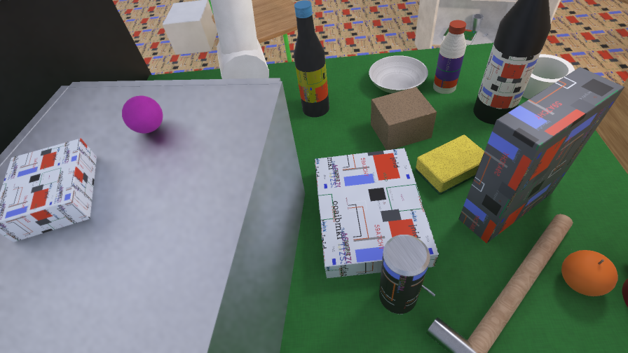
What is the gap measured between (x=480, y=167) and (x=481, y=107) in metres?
0.275

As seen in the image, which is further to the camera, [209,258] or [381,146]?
[381,146]

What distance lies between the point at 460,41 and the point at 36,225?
0.722 m

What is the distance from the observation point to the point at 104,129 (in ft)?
1.438

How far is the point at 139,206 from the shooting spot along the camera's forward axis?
1.167ft

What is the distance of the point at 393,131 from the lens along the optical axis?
658 mm

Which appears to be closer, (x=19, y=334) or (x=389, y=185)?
(x=19, y=334)

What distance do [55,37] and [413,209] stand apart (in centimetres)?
68.8

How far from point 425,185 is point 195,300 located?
0.460 m

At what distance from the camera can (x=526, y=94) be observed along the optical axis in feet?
2.439

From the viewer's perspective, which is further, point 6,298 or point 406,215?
point 406,215

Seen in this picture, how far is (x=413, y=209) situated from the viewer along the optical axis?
21.99 inches

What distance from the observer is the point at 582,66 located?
2092mm

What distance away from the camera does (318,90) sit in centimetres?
72.6

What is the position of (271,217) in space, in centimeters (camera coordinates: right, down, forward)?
(-5.1, 4.9, 42.8)

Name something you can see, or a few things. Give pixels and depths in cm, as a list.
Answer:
- box (47, 190): 34.0 cm
- bottle (310, 64): 67.7 cm
- ball (142, 114): 39.4 cm

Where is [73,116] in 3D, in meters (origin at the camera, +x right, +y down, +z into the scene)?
(-0.308, -0.077, 0.461)

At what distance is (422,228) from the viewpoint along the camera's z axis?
0.536 meters
